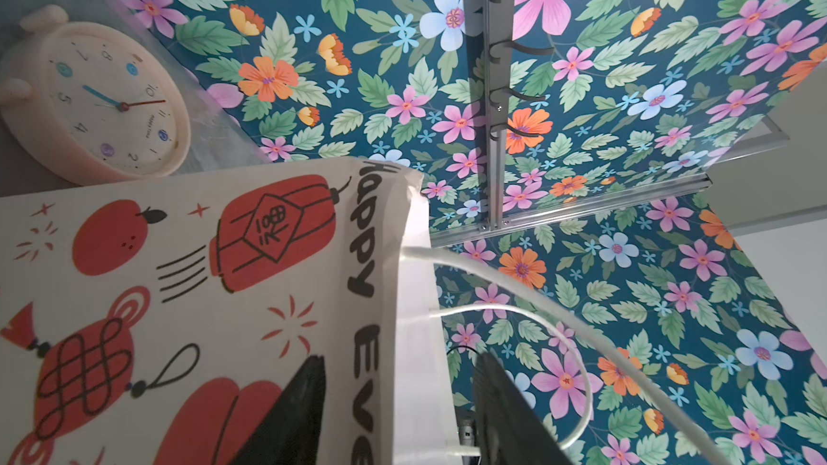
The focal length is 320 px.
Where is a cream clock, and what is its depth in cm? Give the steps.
Position in the image: (86, 98)
Opposite edges: (55, 172), (131, 39)
Apparent size = sqrt((131 - 55)**2 + (172 - 39)**2) = 153 px
Physical size ~ 12.4 cm
Distance from the camera = focal length * physical size / apparent size = 320 * 12.4 / 153 = 25.9 cm
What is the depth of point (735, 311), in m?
0.70
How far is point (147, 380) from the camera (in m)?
0.11
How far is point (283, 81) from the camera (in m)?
0.46
